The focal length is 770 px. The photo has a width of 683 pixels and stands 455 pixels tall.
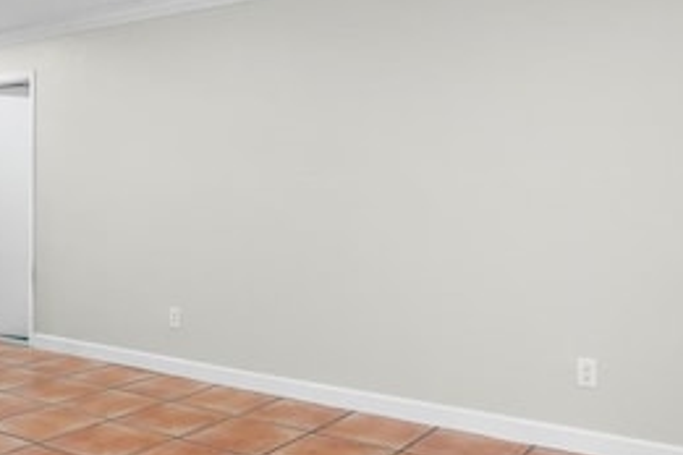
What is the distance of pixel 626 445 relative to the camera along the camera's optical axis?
12.7 feet

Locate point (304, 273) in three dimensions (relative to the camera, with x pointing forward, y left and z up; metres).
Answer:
(4.75, 0.24, -0.27)

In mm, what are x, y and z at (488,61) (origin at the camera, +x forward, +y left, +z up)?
(4106, -734, 866)

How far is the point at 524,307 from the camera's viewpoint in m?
4.06

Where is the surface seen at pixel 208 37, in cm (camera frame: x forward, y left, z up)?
(506, 91, 128)

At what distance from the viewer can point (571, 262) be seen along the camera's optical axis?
394cm

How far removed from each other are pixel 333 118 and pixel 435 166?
2.32 feet

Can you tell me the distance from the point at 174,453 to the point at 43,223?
9.32ft

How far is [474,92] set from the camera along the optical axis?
163 inches

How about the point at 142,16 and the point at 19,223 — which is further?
the point at 19,223

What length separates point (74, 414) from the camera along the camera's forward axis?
430 centimetres

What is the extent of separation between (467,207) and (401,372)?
100cm

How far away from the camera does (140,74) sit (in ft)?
17.5

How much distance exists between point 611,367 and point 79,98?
4012mm

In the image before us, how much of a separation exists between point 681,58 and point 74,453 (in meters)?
3.35

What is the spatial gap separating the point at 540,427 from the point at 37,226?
13.0ft

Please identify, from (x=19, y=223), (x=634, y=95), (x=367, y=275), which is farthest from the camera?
(x=19, y=223)

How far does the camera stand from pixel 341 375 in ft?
15.3

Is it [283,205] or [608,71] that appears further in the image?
[283,205]

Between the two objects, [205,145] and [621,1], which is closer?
[621,1]

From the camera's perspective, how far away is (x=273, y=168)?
4.84m

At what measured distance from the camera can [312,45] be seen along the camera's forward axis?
466cm

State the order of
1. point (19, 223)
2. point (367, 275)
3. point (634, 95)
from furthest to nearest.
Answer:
point (19, 223) > point (367, 275) > point (634, 95)
